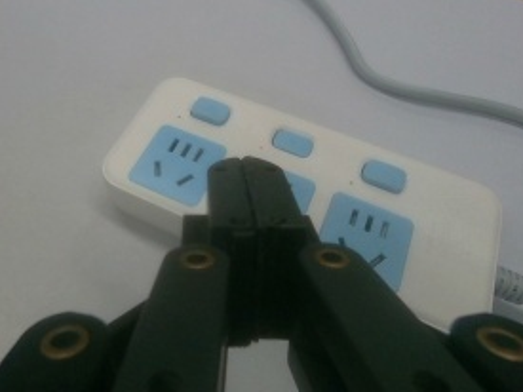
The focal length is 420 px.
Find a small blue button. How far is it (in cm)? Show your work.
Position in the image: (383, 176)
Edge pixels: (363, 167), (405, 184)
Apparent size = √((405 − 363)² + (184 − 167)²) = 45 px
Actual size ≈ 1.9 cm
Depth = focal length × actual size / apparent size = 420 × 1.9 / 45 = 17.7 cm
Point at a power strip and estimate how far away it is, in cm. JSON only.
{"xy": [390, 206], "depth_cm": 17.3}
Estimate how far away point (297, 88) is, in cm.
24.7
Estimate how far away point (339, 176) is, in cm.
18.1
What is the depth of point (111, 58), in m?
0.260
